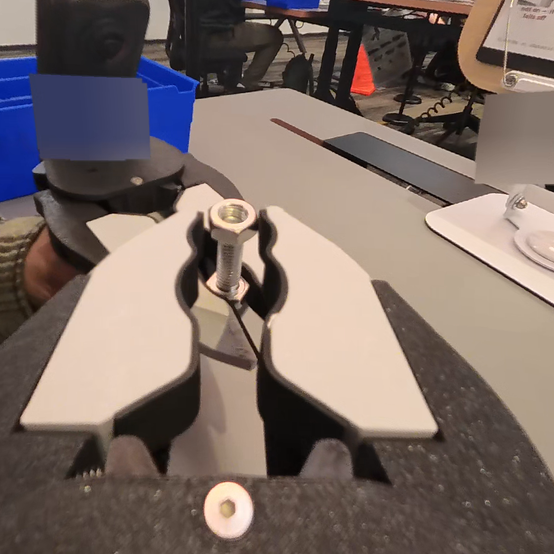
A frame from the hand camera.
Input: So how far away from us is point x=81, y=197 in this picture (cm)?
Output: Around 16.8 cm
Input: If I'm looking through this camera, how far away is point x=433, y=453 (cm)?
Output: Around 6.6 cm
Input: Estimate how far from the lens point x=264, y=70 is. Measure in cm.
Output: Around 260.9 cm
